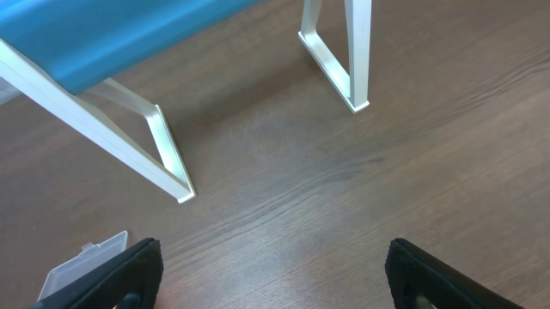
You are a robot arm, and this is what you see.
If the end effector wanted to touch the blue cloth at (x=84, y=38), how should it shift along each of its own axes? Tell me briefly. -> 14.4 centimetres left, 5.3 centimetres up and 14.9 centimetres forward to get there.
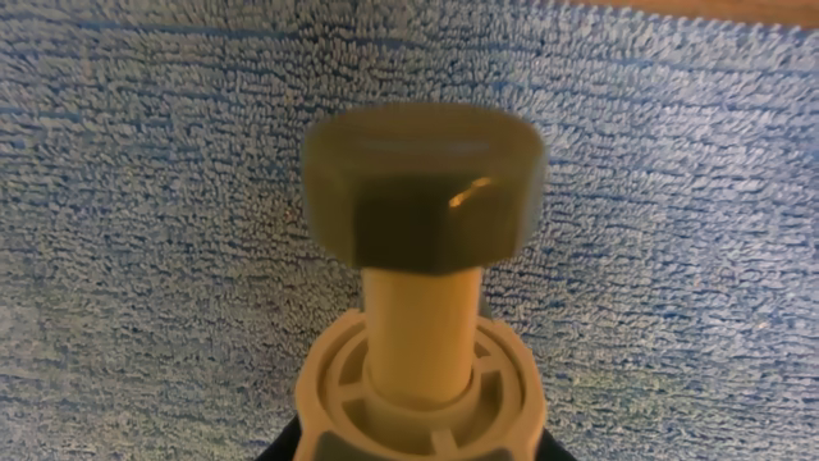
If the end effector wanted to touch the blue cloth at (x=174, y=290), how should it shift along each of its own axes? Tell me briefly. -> 6.4 centimetres left, 1.0 centimetres up and 2.0 centimetres forward to get there.
